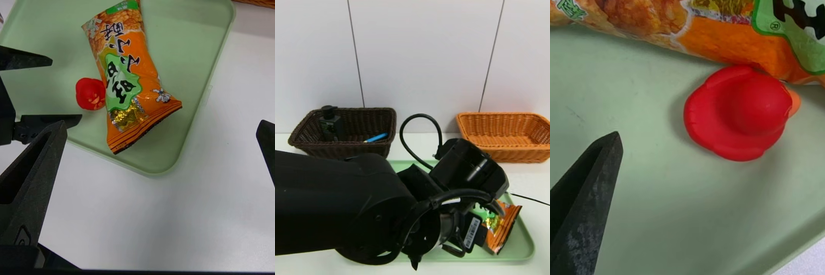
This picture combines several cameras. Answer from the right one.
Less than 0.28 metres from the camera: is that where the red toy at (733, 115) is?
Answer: yes
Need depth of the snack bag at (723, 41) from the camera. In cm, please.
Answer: 15 centimetres
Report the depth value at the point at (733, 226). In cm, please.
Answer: 18 centimetres
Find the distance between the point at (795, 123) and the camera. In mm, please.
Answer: 180 millimetres
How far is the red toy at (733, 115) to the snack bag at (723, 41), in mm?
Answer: 33 millimetres
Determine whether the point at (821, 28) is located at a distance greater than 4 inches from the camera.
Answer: yes
